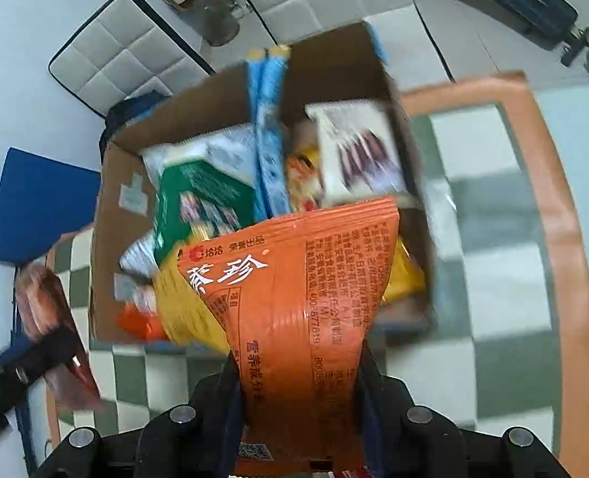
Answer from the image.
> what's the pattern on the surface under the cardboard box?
It's a checkered pattern of green and white squares.
> Tell me how far into the scene the surface at <82, 80> sits, measured from the camera. In centimeters, please. Format: JSON
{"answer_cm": 85.6}
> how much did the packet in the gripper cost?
Can't tell from the photo, there's no way to see what was paid for it.
> What's the z-distance of the orange seed packet at <297, 323> from the camera, in centimeters? Format: JSON
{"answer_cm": 9.3}
> closest to cam between the surface at <492, 284> and the surface at <289, 326>? Format: JSON
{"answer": "surface at <289, 326>"}
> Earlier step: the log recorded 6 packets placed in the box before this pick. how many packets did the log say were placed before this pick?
The log said 6 packets.
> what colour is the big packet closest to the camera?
It's orange.
> Let me know the depth of the surface at <463, 400>. In centimeters, please. Format: JSON
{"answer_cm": 24.9}
